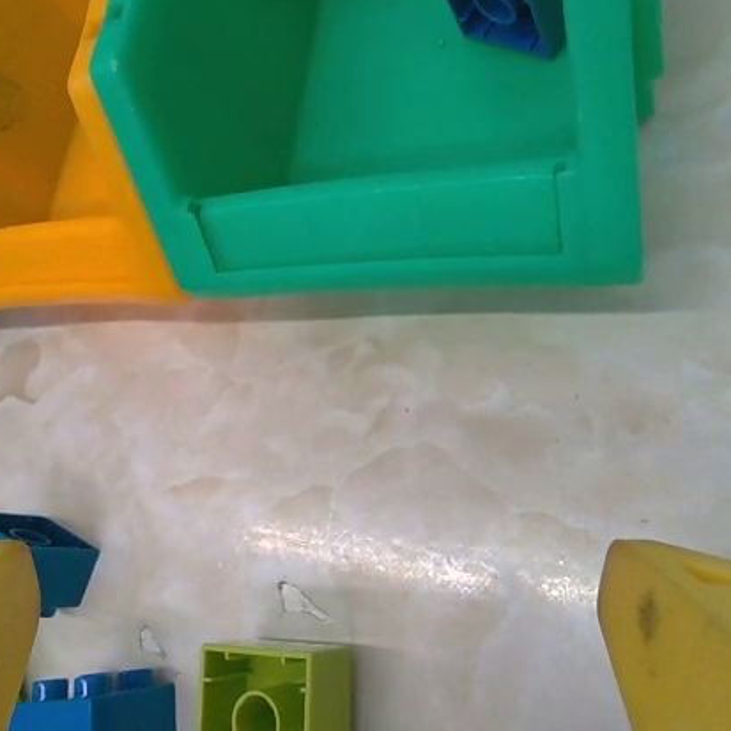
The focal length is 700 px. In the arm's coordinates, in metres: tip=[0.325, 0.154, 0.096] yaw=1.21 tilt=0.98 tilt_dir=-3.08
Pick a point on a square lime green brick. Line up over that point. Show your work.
Square lime green brick: pixel (266, 685)
Going straight down, the gripper lands at: (509, 590)
Offset right in the image ≈ -0.061 m
Offset up in the image ≈ -0.021 m
Image right, in the arm's axes = (cos(yaw), sin(yaw)) = (cos(1.21), sin(1.21)) = (0.353, 0.936)
Image up, in the arm's axes = (-sin(yaw), cos(yaw)) = (-0.936, 0.353)
Move = offset right * image right + offset up * image up = -0.061 * (0.353, 0.936) + (-0.021) * (-0.936, 0.353) = (-0.002, -0.065) m
Goal = tip + move = (0.325, 0.154) + (-0.002, -0.065) = (0.323, 0.089) m
Distance to move = sqrt((-0.002)^2 + (-0.065)^2) = 0.065 m
Already lined up (within 0.02 m)? 0.065 >= 0.02, so no
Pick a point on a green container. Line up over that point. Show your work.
Green container: pixel (317, 133)
Going straight down, the gripper lands at: (509, 590)
Offset right in the image ≈ -0.046 m
Offset up in the image ≈ 0.142 m
Image right, in the arm's axes = (cos(yaw), sin(yaw)) = (cos(1.21), sin(1.21)) = (0.353, 0.936)
Image up, in the arm's axes = (-sin(yaw), cos(yaw)) = (-0.936, 0.353)
Move = offset right * image right + offset up * image up = -0.046 * (0.353, 0.936) + 0.142 * (-0.936, 0.353) = (-0.149, 0.007) m
Goal = tip + move = (0.325, 0.154) + (-0.149, 0.007) = (0.176, 0.161) m
Distance to move = sqrt((-0.149)^2 + 0.007^2) = 0.149 m
Already lined up (within 0.02 m)? 0.149 >= 0.02, so no
